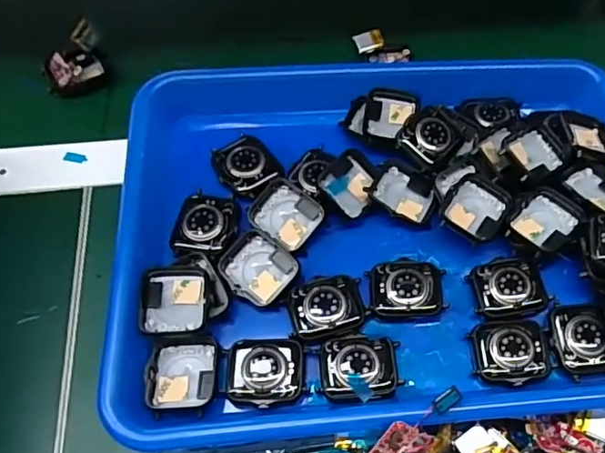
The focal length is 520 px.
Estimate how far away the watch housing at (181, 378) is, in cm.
28.4
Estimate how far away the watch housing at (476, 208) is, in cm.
32.4
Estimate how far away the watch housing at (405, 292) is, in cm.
30.9
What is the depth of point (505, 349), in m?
0.29
